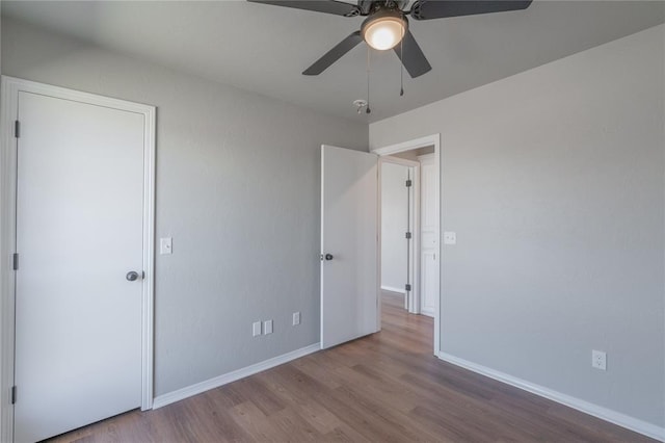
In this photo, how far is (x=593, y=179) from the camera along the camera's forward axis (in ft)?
7.08

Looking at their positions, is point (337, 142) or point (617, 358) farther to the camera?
point (337, 142)

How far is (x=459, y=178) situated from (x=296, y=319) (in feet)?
6.68

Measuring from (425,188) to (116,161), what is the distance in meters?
3.62

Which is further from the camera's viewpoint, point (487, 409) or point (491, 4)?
point (487, 409)

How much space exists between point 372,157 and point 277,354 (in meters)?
2.26

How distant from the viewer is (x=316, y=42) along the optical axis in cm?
204

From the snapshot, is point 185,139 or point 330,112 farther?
point 330,112

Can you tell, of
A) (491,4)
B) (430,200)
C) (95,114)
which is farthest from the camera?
(430,200)

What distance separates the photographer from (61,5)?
1.70 meters

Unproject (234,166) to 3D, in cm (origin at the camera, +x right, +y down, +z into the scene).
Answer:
(-82, -46, 266)

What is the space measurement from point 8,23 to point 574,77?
356cm

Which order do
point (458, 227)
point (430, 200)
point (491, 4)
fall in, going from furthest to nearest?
point (430, 200) → point (458, 227) → point (491, 4)

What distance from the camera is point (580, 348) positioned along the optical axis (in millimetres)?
2201

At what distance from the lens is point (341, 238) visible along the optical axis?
330cm

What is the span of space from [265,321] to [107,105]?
79.9 inches

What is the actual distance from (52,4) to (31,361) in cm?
200

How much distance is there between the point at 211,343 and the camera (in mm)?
2529

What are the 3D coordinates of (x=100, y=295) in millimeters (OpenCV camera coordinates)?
(-1511, 483, 2059)

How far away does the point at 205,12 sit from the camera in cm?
177

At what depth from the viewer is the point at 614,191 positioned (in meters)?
2.08

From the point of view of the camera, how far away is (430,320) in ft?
13.6

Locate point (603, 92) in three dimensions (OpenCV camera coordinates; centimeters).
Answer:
(181, -86, 212)
